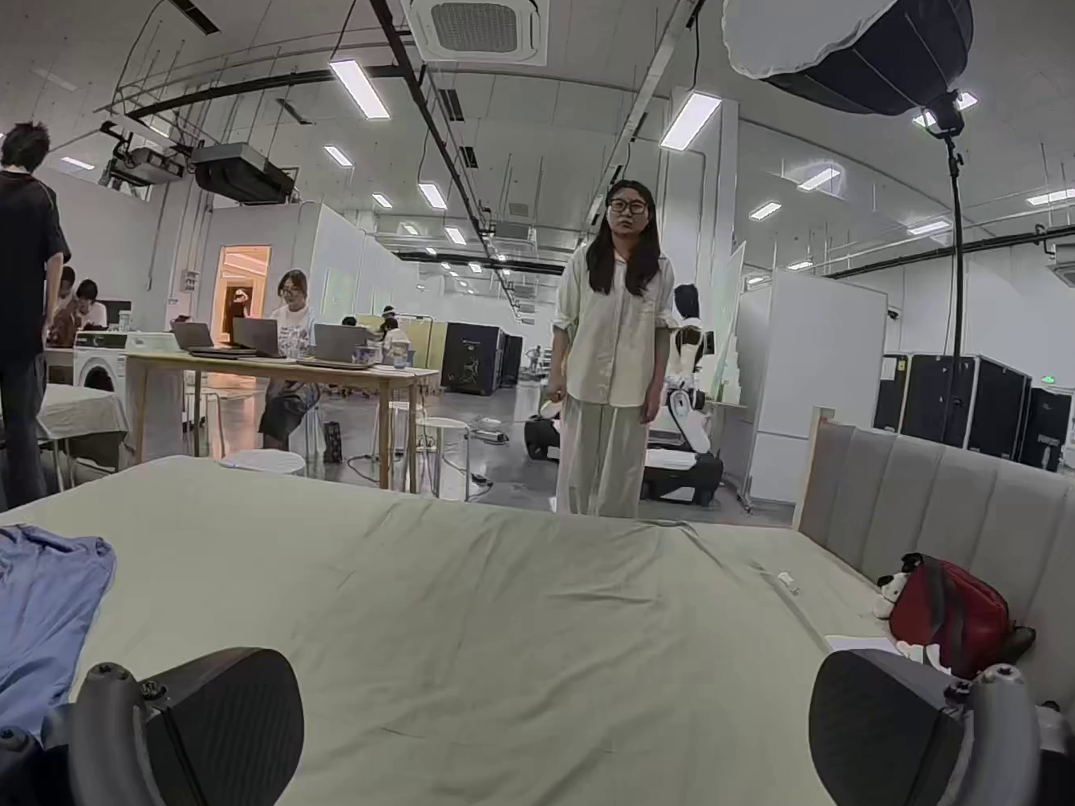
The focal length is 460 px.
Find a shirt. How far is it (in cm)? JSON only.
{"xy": [610, 361], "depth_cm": 160.9}
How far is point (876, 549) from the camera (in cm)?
87.8
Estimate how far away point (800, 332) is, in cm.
296.7
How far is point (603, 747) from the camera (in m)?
0.420
